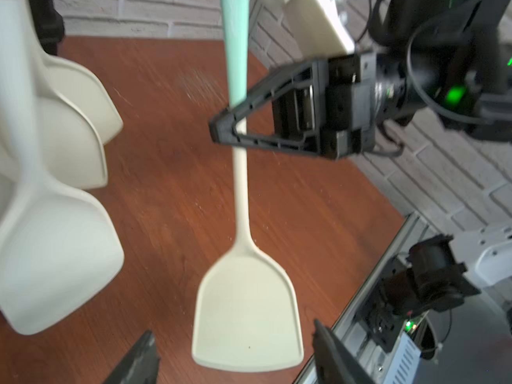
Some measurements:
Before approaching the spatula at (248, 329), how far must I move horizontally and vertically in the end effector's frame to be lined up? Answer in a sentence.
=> Aligning the claw with the spatula at (248, 329) in the gripper frame takes 0.9 centimetres to the right and 11.8 centimetres down.
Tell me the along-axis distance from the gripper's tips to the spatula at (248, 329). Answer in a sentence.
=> In the pointing direction, the distance still to close between the jaws and the spatula at (248, 329) is 9.0 centimetres.
